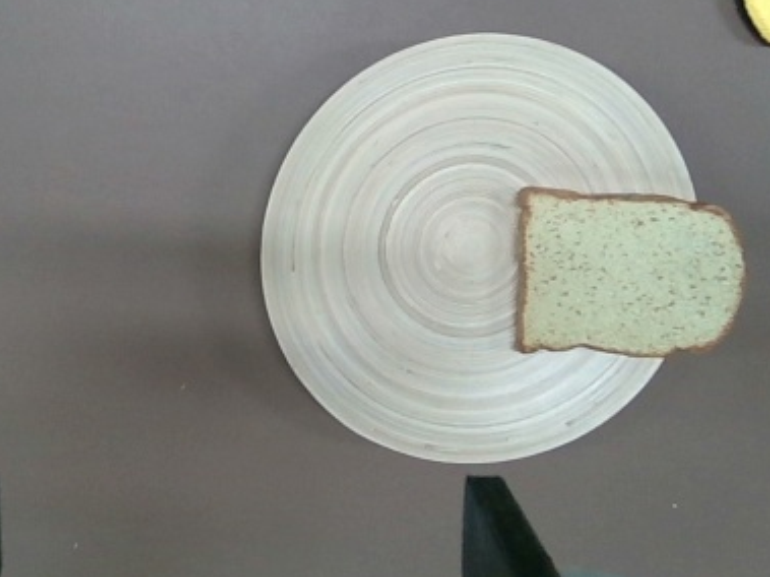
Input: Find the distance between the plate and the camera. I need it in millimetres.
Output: 558
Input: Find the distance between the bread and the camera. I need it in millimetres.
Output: 524
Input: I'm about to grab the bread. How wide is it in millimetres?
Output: 141
